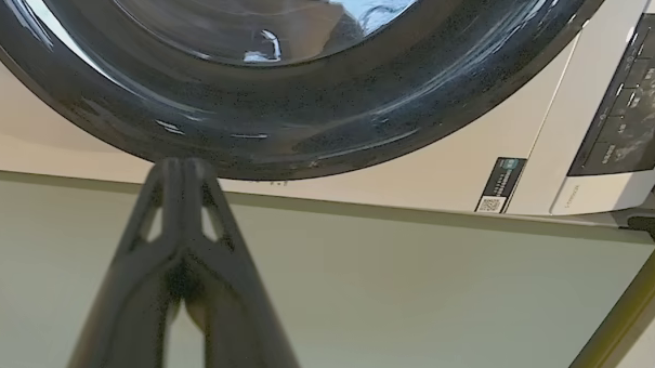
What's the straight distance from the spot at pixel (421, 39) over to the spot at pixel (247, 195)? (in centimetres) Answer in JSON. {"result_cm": 21.7}
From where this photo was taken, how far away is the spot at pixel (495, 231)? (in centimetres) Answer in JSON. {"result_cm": 53.5}
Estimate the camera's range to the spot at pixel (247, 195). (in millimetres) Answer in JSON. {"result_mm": 513}
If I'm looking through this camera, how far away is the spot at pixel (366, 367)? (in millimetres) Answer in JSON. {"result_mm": 686}
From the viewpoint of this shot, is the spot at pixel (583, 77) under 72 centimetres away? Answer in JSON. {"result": true}
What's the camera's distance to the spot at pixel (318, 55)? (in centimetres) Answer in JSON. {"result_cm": 41.4}
